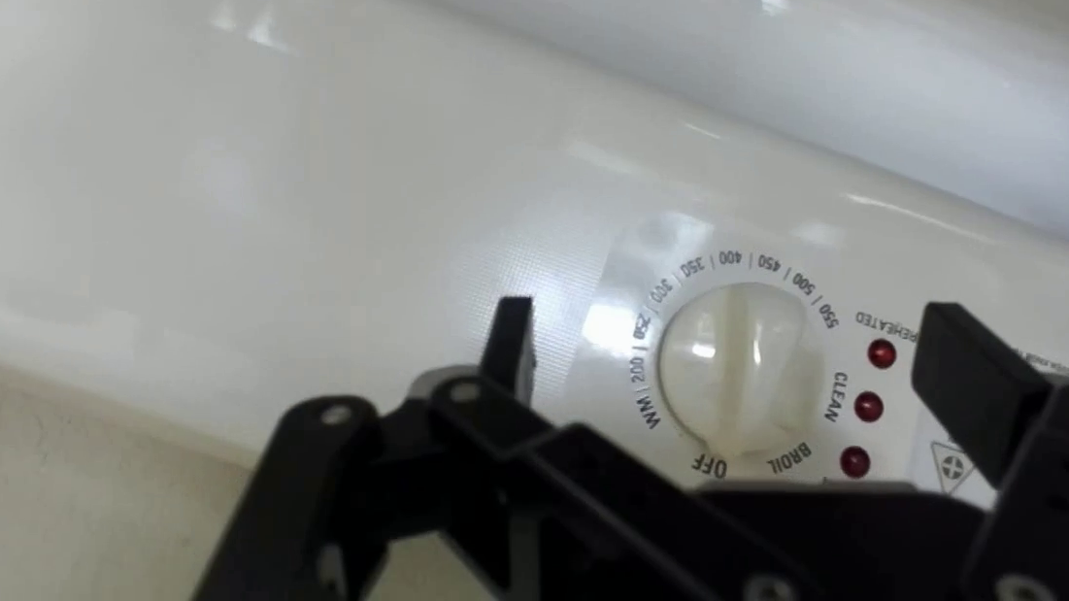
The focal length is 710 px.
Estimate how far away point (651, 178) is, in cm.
23.2
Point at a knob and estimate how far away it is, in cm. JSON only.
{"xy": [736, 371], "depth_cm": 21.4}
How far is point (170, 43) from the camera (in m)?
0.22
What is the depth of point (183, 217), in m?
0.22
